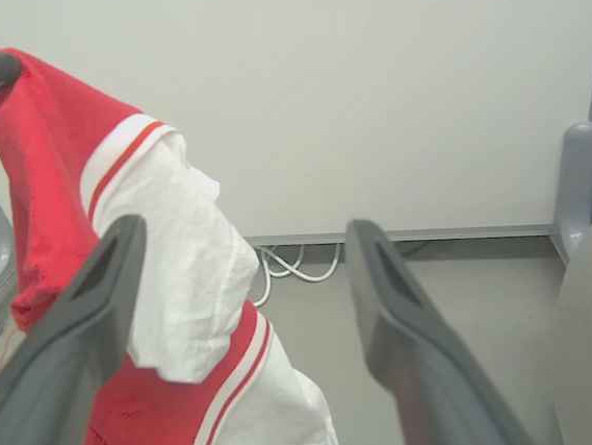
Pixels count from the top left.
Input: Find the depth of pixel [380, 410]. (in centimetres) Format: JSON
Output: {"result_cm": 65.8}
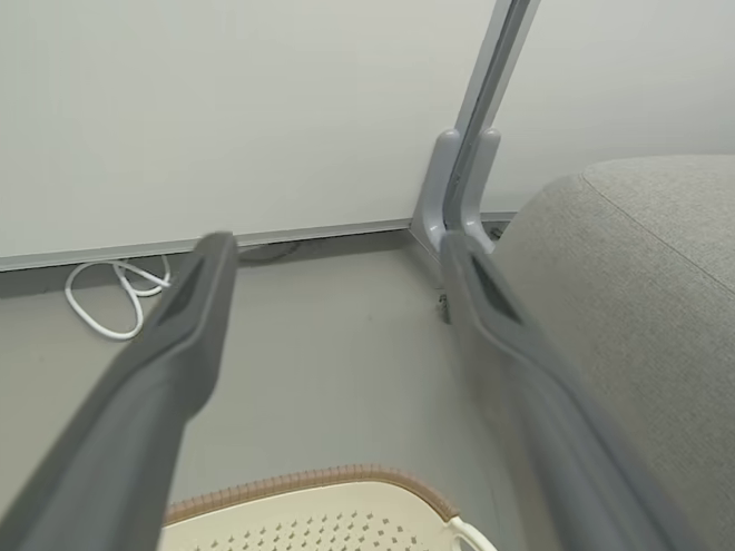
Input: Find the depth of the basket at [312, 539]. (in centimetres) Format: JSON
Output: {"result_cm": 46.9}
